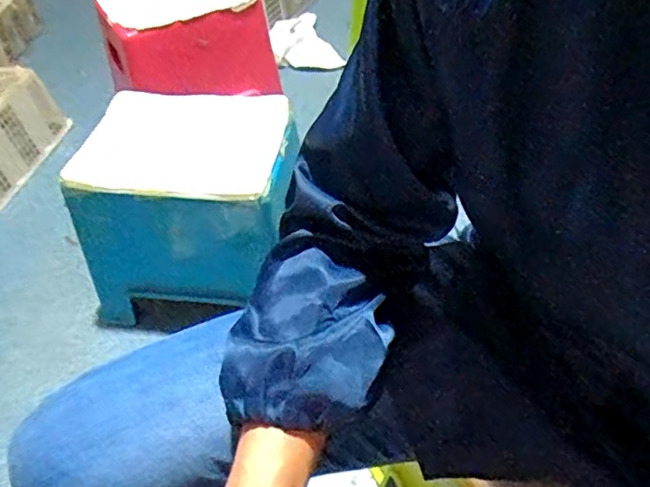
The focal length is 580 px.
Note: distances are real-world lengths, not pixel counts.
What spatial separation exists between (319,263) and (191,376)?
11.3 centimetres

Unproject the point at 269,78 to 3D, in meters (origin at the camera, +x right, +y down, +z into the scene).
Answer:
(-0.127, -0.378, 1.331)

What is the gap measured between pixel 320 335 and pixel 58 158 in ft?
4.13

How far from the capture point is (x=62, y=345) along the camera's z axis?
1005 millimetres

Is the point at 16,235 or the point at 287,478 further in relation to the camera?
the point at 16,235

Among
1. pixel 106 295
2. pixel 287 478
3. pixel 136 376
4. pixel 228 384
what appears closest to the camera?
pixel 287 478

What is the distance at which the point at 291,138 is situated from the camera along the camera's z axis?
0.92m

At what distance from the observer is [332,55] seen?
68.16 inches

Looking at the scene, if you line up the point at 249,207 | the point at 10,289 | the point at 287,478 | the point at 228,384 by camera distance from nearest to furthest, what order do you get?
the point at 287,478 → the point at 228,384 → the point at 249,207 → the point at 10,289

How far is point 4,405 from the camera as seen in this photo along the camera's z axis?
0.91 meters

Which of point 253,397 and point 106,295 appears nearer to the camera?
point 253,397

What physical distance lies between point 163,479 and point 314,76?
1414mm

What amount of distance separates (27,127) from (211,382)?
1.15 m

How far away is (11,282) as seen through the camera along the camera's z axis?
109.5 centimetres

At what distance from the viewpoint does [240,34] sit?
1.21 m

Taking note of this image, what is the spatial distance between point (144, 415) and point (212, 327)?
0.271ft

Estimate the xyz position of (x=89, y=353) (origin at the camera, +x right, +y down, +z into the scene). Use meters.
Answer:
(-0.408, 0.190, 0.998)

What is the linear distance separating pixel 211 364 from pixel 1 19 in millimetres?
1596

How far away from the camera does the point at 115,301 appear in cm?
95.8

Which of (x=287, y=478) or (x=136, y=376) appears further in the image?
(x=136, y=376)

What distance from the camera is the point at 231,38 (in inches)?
46.79

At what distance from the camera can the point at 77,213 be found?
0.85m

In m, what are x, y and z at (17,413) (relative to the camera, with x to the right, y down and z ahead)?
(-0.480, 0.266, 0.900)
